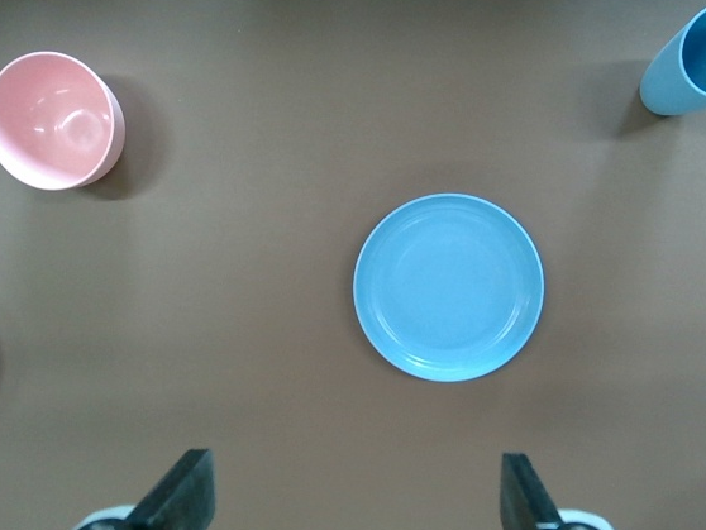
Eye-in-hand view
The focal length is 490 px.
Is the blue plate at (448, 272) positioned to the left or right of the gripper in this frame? right
